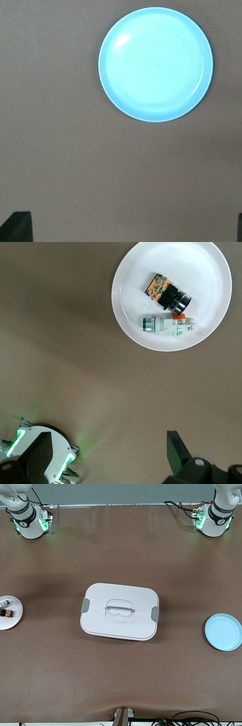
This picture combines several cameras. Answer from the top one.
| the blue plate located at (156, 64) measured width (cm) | 18.7 |
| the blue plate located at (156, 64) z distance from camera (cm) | 57.9 |
